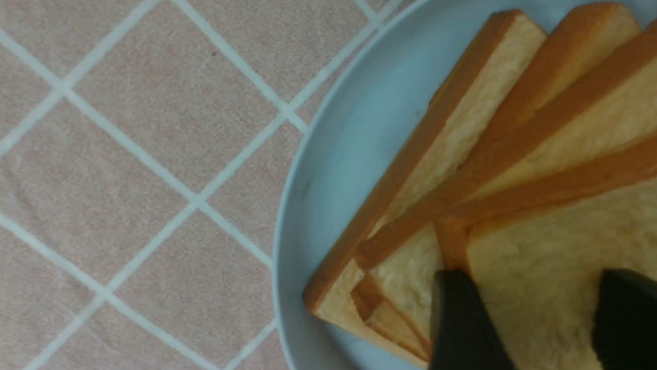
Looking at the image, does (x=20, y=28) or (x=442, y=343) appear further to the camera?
(x=20, y=28)

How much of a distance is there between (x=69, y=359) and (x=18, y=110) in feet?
0.247

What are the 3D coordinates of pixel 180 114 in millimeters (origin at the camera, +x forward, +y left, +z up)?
(140, 42, 20)

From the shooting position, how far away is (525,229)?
0.107 metres

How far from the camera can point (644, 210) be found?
0.109m

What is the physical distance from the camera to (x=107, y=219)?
142 mm

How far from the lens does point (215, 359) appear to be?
16.2 cm

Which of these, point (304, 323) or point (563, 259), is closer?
point (563, 259)

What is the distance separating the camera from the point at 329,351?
16.0 cm

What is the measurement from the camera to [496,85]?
0.420 ft

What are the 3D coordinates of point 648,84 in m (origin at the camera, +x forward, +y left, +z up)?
(0.110, -0.071, 0.022)

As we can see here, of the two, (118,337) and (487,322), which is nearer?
(487,322)

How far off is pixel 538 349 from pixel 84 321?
126 mm

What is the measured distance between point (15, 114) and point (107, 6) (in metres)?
0.038

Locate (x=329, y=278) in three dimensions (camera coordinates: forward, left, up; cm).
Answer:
(13.9, 0.0, -2.7)

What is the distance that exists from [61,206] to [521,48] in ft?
0.432

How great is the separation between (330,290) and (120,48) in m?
0.088

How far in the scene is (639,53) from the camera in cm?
11.2

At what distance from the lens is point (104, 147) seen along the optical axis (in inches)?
5.40

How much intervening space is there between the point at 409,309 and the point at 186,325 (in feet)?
0.245

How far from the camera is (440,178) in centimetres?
13.1
